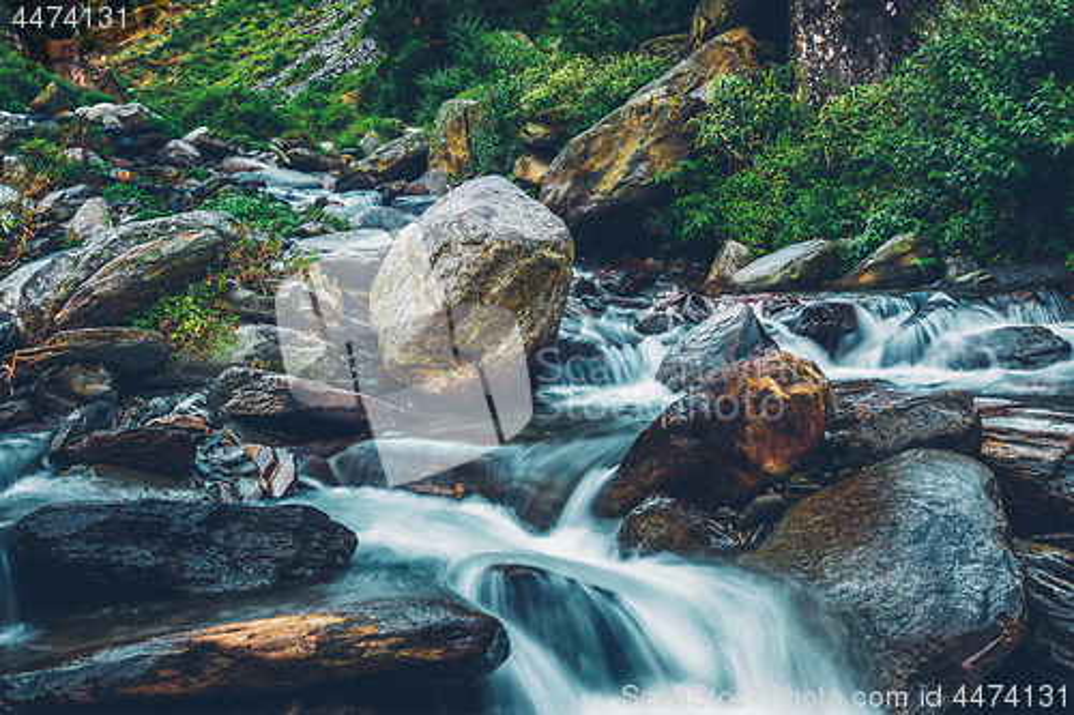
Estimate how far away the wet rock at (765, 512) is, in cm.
417.2
